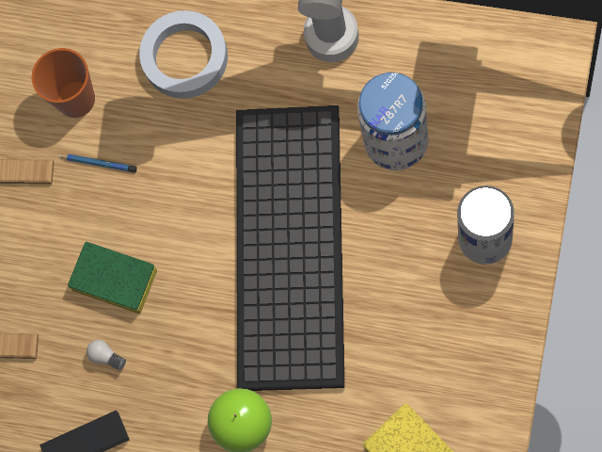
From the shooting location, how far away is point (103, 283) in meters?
2.126

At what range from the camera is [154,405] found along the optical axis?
210.7 centimetres

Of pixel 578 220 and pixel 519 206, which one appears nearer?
pixel 519 206

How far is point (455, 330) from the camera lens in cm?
209.4

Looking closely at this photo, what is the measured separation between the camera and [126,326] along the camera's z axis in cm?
213.7

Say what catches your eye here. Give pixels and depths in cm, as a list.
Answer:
- keyboard (289, 249): 212.8 cm
- cup (64, 82): 221.9 cm

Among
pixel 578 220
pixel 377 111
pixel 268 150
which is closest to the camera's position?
pixel 377 111

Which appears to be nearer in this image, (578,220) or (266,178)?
(266,178)

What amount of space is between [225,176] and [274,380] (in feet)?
0.894

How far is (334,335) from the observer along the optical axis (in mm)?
2090

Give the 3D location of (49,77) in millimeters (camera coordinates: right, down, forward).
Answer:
(-318, -188, 2186)

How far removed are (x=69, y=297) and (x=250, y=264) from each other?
23.3 centimetres

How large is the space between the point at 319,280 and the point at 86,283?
28.8 cm

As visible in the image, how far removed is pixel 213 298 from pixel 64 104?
0.303 meters

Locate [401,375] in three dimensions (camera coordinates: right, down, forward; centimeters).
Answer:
(12.1, 18.0, 208.6)

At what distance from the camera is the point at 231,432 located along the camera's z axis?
2021 mm

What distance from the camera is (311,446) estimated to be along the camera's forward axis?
207.4 centimetres

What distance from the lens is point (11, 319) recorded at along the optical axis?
2.154 m
